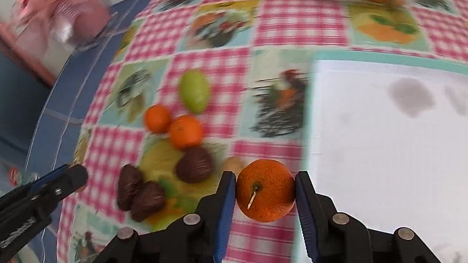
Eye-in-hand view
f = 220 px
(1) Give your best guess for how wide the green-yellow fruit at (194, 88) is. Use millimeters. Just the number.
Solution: 35
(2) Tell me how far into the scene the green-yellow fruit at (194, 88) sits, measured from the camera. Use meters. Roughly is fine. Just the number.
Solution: 0.23
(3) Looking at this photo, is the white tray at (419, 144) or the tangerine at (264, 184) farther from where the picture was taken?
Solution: white tray
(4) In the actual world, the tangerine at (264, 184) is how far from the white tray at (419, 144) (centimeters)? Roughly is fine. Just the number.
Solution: 17
